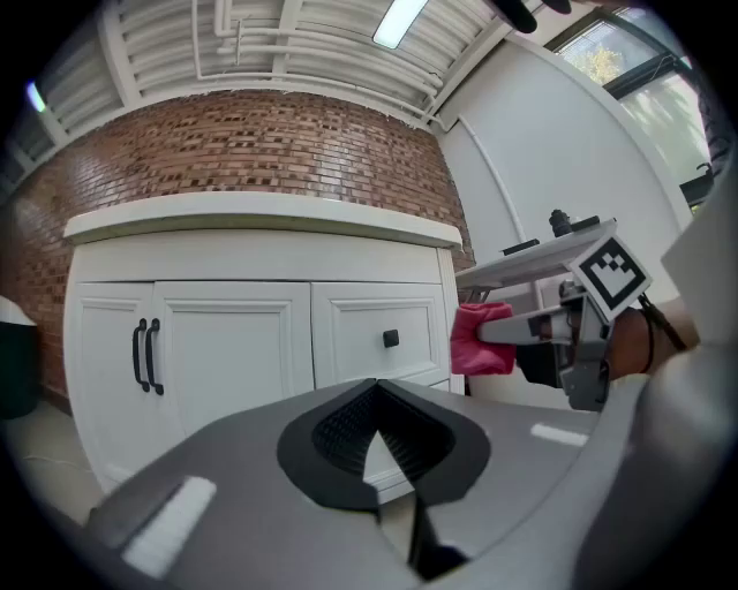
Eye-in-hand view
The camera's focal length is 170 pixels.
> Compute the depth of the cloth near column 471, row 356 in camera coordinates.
0.181 metres.
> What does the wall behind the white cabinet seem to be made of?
Reddish-brown brick
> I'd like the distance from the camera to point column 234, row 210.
0.216 metres.
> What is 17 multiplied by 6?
17 multiplied by 6 is 102.
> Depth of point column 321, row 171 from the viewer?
0.861 metres.
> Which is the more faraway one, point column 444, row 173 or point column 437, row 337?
Point column 444, row 173.
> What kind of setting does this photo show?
It shows an indoor room with a white cabinet, and pipes running along the ceiling.
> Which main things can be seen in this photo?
There is a white cabinet with black handles, a second gripper holding something pink, a black-and-white square marker, a shelf, a window and ceiling lights.
